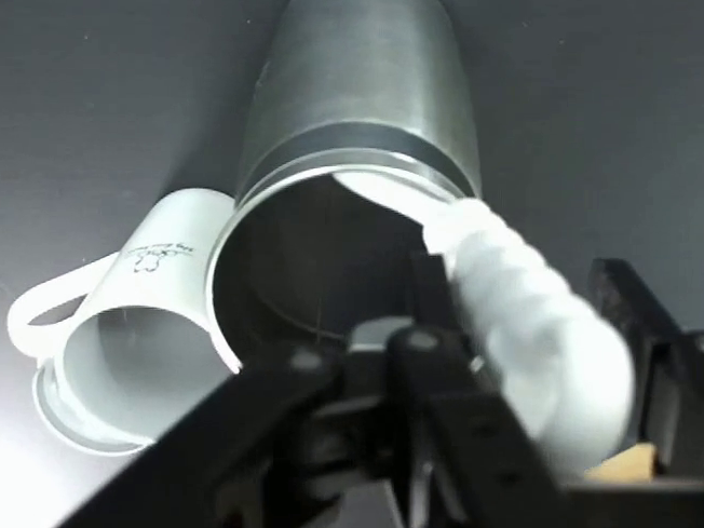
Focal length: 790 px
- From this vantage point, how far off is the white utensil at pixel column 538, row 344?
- Approx. 0.138 m
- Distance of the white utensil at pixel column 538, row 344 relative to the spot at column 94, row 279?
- Approx. 0.341 m
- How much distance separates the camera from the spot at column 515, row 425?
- Approx. 0.098 m
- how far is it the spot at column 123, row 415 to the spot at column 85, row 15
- Approx. 0.207 m
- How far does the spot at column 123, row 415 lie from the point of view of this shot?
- Approx. 0.398 m
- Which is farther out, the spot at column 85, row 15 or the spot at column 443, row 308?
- The spot at column 85, row 15
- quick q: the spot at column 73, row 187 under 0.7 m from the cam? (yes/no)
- Yes
